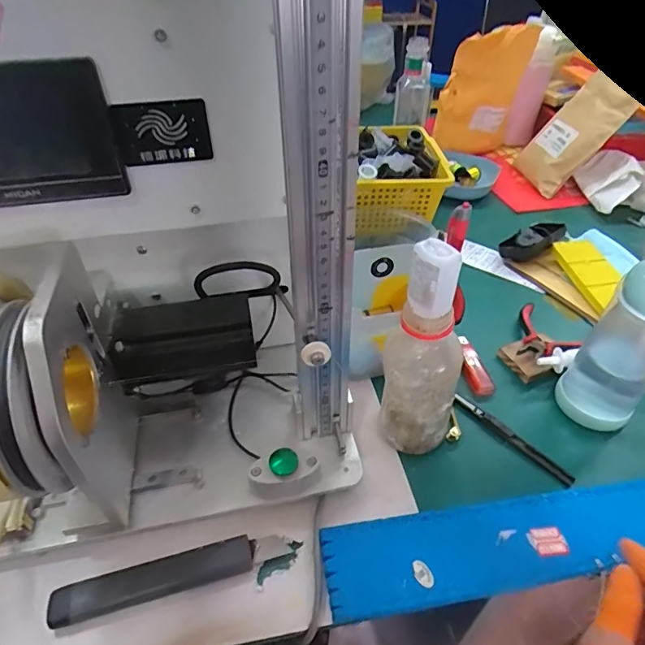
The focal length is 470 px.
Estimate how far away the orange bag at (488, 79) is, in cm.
88.6
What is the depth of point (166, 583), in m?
0.345
